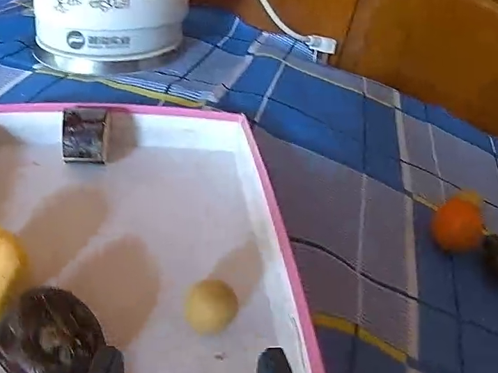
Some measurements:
pixel of the blue checked cloth: (387, 151)
small tan round fruit (x, y): (211, 305)
pixel of the pink-rimmed tray: (203, 213)
